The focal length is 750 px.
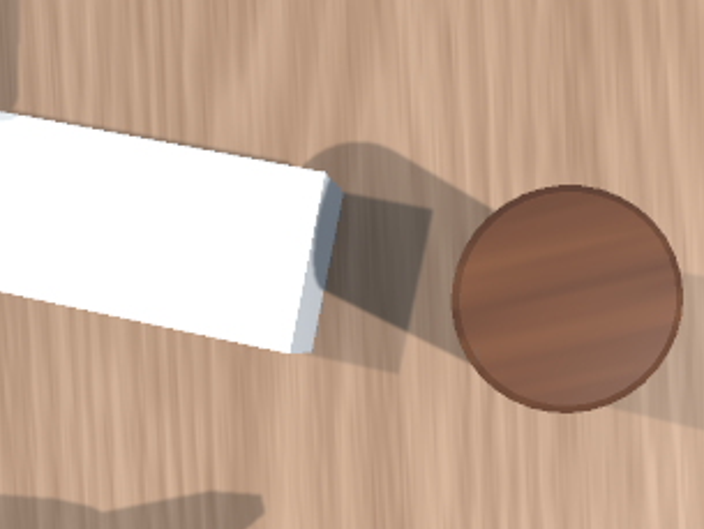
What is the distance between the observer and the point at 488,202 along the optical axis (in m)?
0.185

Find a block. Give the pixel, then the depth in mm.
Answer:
[105, 222], 177 mm

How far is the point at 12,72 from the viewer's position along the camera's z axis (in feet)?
0.689

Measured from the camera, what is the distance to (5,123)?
0.184m

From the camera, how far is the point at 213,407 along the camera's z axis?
0.192 meters

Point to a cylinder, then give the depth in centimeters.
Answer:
(566,299), 11.0 centimeters
